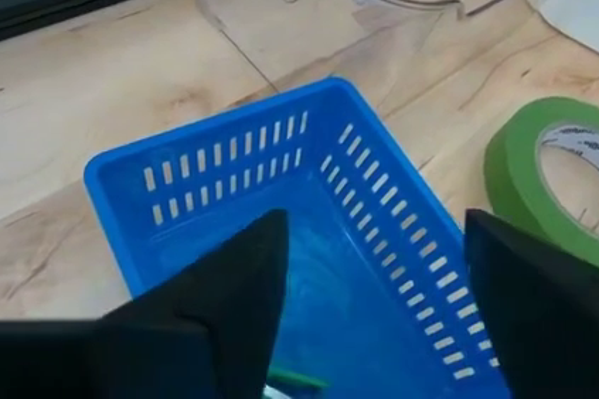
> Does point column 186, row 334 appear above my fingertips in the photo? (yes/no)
No.
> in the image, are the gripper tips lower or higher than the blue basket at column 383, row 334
Higher.
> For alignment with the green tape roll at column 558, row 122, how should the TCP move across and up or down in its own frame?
125 mm right / 25 mm down.
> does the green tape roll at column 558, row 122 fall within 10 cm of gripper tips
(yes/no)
No.
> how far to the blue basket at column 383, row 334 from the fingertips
113 mm.
